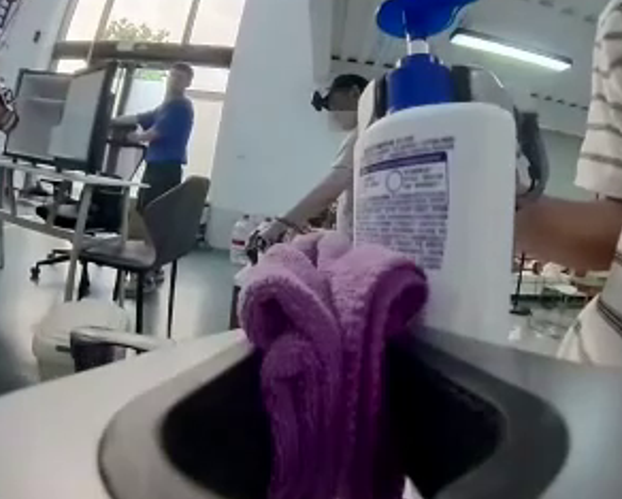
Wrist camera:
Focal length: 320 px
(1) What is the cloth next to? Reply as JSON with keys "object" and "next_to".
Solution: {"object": "cloth", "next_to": "pump bottle"}
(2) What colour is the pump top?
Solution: Blue
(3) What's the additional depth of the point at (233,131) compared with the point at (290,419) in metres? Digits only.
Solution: 3.70
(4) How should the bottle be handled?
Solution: Grip it around the body and keep it upright, without pressing the pump.
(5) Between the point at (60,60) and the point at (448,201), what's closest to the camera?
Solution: point at (448,201)
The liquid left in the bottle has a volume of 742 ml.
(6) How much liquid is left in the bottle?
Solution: 742 ml
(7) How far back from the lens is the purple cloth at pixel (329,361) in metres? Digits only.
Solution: 0.08
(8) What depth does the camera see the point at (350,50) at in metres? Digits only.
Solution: 3.20
